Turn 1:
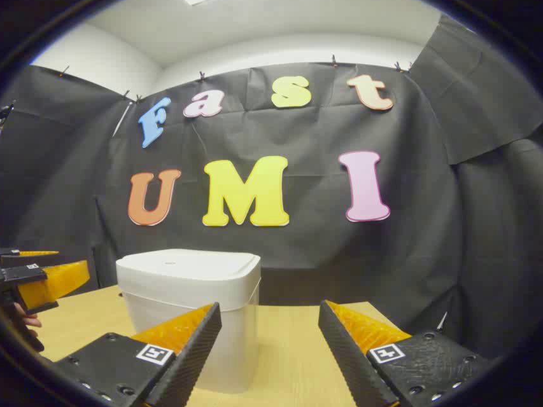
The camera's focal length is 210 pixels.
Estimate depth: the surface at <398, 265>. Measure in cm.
61 cm.
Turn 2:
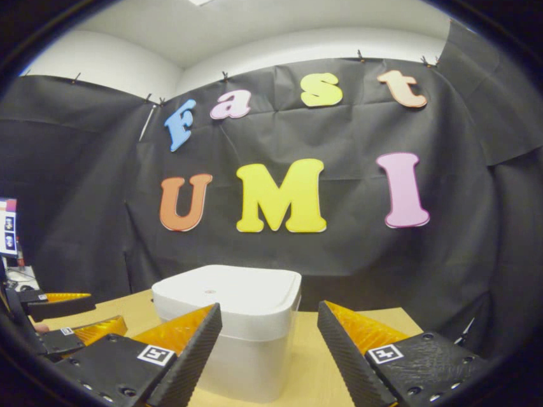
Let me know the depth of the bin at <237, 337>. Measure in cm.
18 cm.
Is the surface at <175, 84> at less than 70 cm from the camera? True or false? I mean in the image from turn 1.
False.
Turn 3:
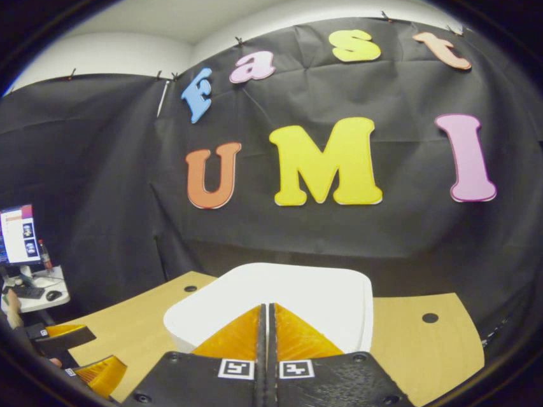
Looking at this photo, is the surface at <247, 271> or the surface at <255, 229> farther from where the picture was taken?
The surface at <255, 229>.
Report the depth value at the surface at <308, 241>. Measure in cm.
64 cm.
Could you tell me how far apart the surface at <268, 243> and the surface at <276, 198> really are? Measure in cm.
18 cm.
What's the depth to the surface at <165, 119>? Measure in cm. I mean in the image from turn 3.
101 cm.
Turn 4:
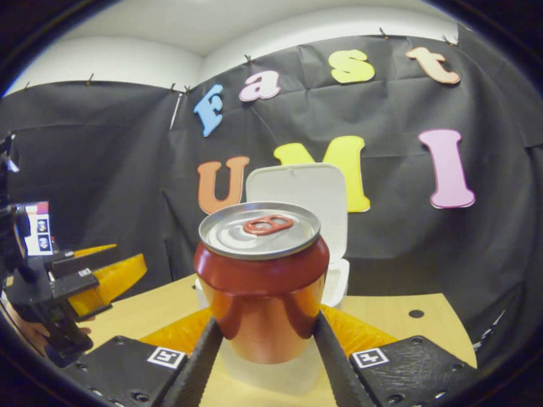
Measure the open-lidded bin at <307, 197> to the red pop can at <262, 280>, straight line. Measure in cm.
29 cm.
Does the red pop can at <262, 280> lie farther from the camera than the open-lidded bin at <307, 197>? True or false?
False.
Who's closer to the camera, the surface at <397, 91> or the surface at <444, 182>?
The surface at <444, 182>.
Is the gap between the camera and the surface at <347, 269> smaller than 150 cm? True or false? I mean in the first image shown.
True.
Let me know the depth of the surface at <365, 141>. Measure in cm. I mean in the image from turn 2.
67 cm.
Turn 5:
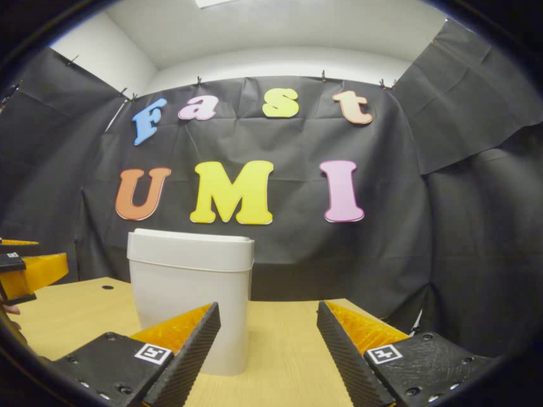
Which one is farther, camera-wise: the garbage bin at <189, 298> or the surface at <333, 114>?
The surface at <333, 114>.
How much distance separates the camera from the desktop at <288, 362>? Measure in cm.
29 cm.
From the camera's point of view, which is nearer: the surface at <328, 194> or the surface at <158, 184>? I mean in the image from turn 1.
The surface at <328, 194>.
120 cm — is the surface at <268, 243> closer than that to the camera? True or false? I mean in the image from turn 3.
True.
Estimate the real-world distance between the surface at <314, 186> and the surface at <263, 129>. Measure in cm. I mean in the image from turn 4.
61 cm.
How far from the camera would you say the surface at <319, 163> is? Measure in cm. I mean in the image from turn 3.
61 cm.
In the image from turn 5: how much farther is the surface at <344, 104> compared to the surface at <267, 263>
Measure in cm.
14 cm.
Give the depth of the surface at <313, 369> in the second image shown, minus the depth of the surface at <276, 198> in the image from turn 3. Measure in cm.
-38 cm.
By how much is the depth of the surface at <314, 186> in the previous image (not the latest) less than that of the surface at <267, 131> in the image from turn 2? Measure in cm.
50 cm.
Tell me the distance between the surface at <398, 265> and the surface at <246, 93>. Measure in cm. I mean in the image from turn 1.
110 cm.
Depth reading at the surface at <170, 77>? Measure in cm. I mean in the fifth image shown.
122 cm.
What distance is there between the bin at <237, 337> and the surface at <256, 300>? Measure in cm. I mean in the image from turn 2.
6 cm.
